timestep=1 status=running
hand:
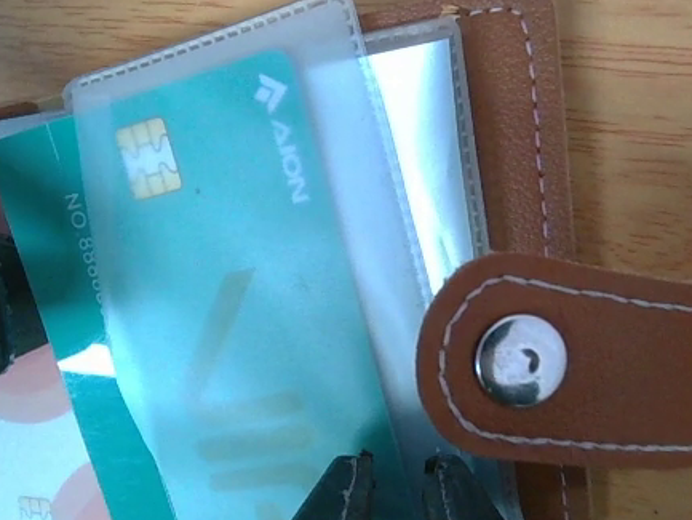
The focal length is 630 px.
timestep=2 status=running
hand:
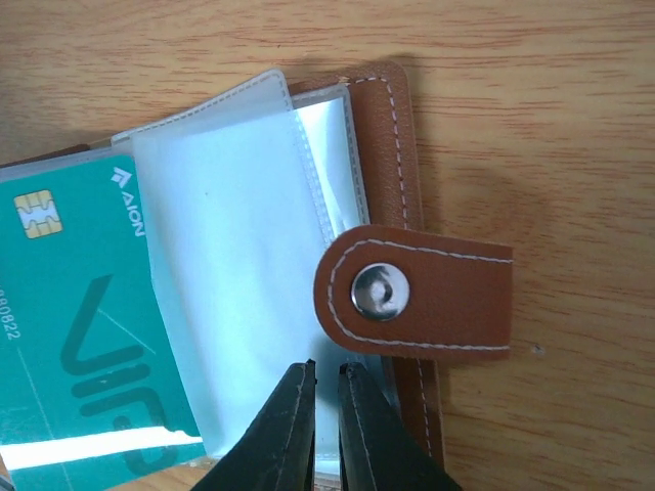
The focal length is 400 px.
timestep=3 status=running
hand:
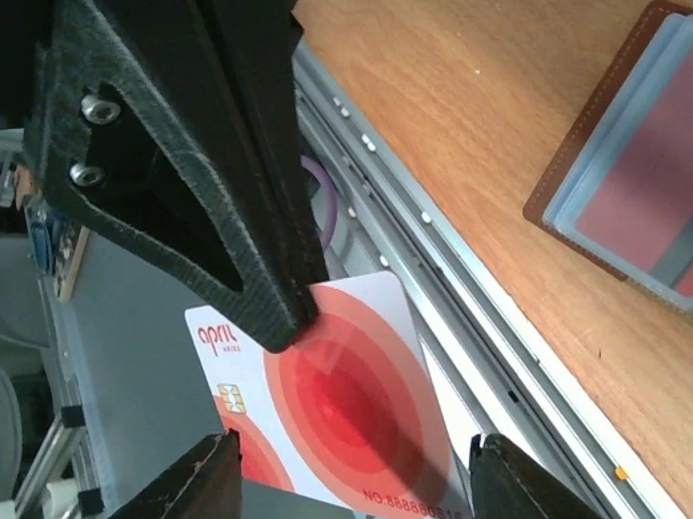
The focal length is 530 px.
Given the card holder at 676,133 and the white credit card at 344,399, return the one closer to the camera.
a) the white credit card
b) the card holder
a) the white credit card
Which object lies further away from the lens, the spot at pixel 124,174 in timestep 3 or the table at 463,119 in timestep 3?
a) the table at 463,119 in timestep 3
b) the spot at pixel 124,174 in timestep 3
a) the table at 463,119 in timestep 3
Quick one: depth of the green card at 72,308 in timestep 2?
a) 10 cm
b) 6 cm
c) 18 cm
a) 10 cm
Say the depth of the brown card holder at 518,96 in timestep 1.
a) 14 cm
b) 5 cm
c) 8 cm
c) 8 cm
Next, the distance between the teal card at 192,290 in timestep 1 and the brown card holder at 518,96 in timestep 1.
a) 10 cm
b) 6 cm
b) 6 cm
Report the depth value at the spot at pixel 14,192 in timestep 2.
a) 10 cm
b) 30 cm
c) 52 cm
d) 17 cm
a) 10 cm
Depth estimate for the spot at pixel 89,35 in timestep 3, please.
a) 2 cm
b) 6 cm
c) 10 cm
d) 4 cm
c) 10 cm
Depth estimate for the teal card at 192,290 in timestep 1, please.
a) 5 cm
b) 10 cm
b) 10 cm
